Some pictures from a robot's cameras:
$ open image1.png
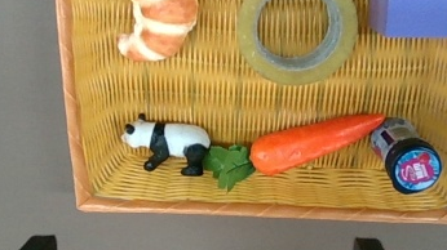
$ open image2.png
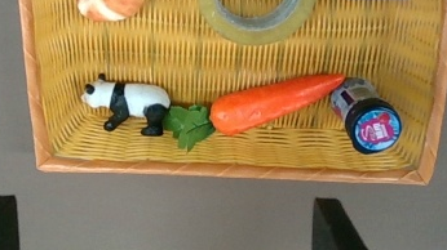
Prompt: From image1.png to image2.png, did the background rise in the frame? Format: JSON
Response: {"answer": "yes"}

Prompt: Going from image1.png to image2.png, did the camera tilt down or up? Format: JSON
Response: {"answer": "down"}

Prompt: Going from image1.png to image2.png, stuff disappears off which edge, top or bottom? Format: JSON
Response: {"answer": "top"}

